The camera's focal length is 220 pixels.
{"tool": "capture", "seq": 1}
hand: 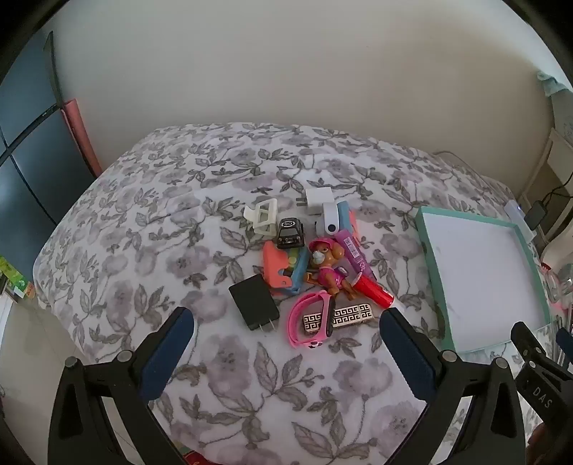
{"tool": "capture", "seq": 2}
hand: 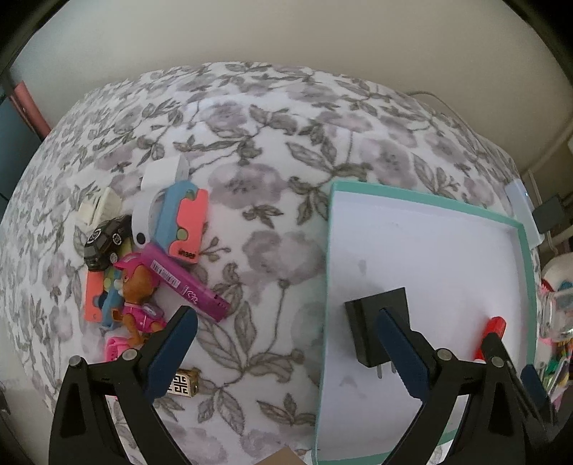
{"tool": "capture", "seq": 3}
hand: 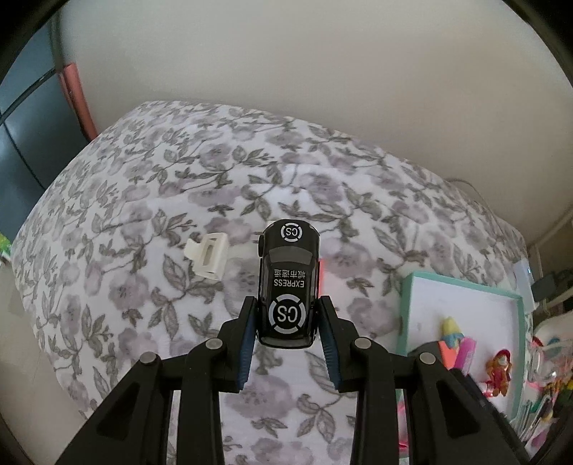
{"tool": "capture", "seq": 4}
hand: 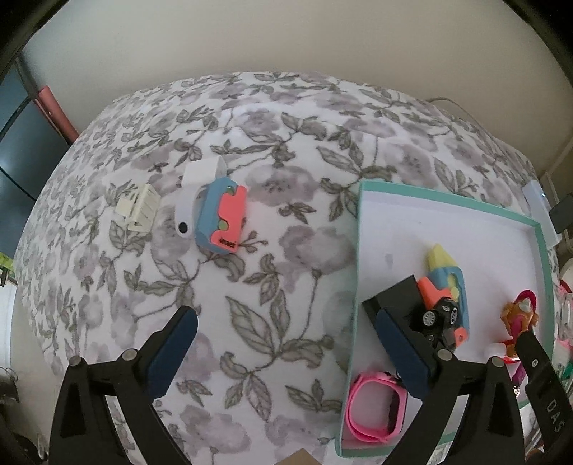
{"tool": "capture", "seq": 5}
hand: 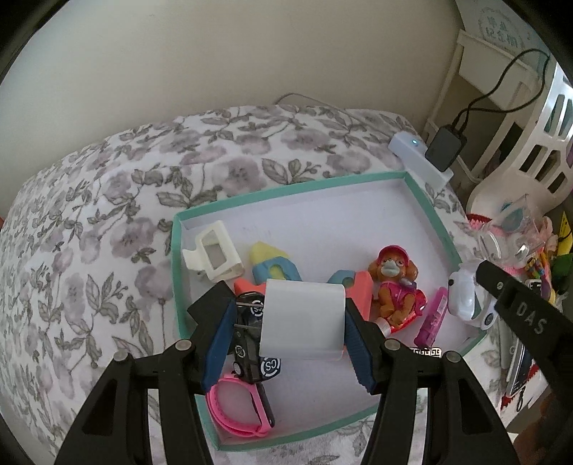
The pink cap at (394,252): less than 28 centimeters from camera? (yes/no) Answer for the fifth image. yes
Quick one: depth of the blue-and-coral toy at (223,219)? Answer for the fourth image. 19.0 centimeters
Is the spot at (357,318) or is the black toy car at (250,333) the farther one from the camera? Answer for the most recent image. the black toy car at (250,333)
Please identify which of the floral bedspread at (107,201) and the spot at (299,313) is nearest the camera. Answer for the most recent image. the spot at (299,313)
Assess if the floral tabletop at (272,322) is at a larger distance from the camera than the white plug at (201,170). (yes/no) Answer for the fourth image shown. no
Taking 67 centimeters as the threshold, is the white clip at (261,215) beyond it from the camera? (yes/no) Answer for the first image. no
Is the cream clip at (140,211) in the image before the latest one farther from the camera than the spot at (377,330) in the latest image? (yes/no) yes
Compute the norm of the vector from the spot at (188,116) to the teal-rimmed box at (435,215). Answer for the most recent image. 45.9 centimeters
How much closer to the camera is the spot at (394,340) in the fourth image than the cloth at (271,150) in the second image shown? 14.5 centimeters
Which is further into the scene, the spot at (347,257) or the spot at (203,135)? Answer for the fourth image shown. the spot at (203,135)
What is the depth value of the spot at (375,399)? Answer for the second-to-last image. 13.0 centimeters
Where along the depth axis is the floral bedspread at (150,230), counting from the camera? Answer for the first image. 34.4 centimeters
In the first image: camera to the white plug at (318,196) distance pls 33.4 centimeters
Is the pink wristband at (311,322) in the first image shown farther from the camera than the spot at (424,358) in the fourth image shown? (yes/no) yes
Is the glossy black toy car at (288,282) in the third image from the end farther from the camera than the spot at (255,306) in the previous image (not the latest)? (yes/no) no
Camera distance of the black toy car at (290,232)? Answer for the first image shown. 26.5 centimeters
